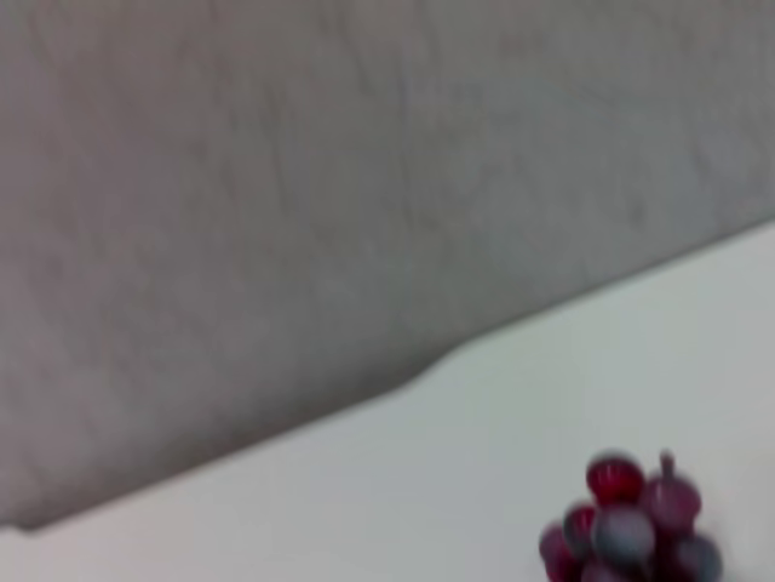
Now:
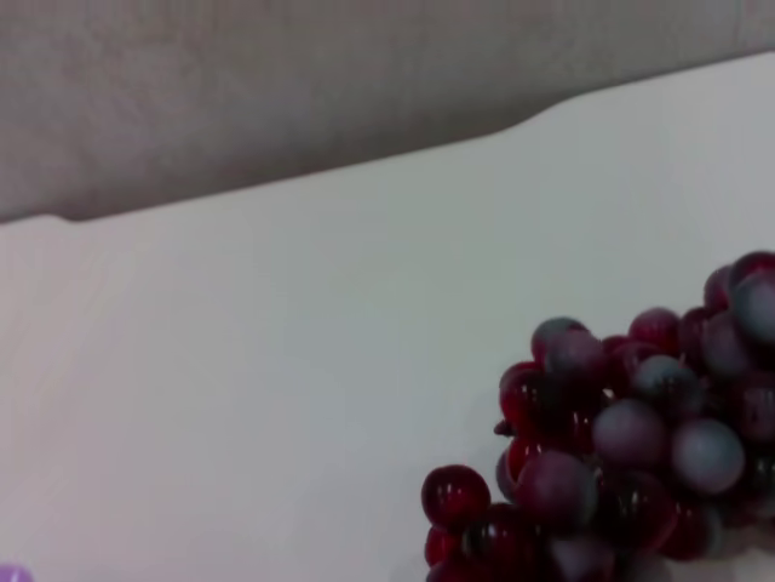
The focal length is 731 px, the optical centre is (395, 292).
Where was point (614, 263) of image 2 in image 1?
[498, 497]
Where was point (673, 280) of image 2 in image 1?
[549, 509]
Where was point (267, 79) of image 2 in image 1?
[181, 354]
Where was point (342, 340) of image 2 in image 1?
out of view
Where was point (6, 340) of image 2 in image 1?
out of view
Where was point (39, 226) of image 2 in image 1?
out of view
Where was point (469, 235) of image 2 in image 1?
[372, 482]
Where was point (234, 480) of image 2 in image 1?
out of view
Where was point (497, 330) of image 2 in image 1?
out of view
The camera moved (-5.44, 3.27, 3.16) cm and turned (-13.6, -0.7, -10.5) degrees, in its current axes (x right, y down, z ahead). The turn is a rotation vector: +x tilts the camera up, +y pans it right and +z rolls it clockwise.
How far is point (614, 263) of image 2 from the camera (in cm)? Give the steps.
Match in image 1: (498, 497)
Lens distortion: small
Corrected for the turn = (498, 497) rotated by (13.6, 0.7, 10.5) degrees = (481, 335)
Shift in x = 481 - 614 = -133 px
Pixels from centre = 481 - 395 = 86 px
Depth = (focal length × move right - pixels from centre × move ahead) / shift = (731 × (-5.44) - 86 × 3.16) / (-133) = (-3976.64 - 271.76) / (-133) = -4248.4 / (-133) = 31.9 cm
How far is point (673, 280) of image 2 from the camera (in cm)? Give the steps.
Match in image 1: (549, 509)
Lens distortion: small
Corrected for the turn = (549, 509) rotated by (13.6, 0.7, 10.5) degrees = (526, 354)
Shift in x = 526 - 673 = -147 px
Pixels from centre = 526 - 395 = 131 px
Depth = (focal length × move right - pixels from centre × move ahead) / shift = (731 × (-5.44) - 131 × 3.16) / (-147) = (-3976.64 - 413.96) / (-147) = -4390.6 / (-147) = 29.9 cm
